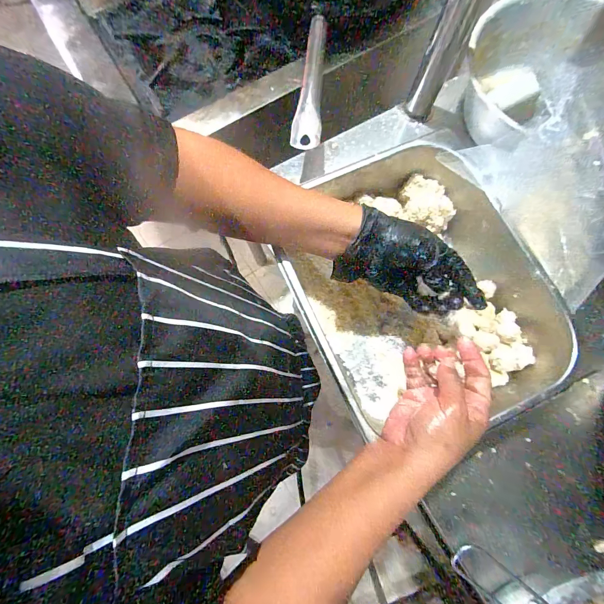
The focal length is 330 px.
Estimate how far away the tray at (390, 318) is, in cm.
40.3
